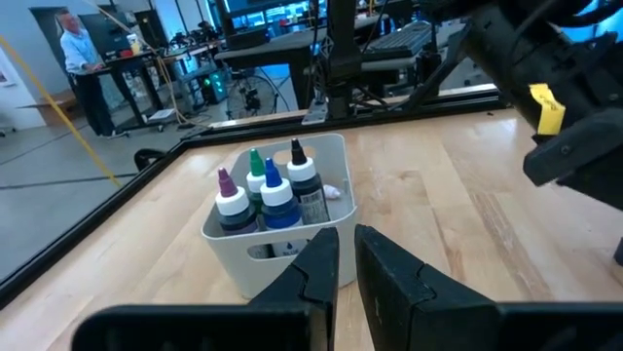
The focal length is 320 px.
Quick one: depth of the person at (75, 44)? It's about 11.8 ft away.
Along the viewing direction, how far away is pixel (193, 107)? Roughly 14.2 ft from the viewpoint.
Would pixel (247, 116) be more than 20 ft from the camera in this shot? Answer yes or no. no
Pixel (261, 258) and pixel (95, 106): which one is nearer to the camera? Pixel (261, 258) is the nearer one.
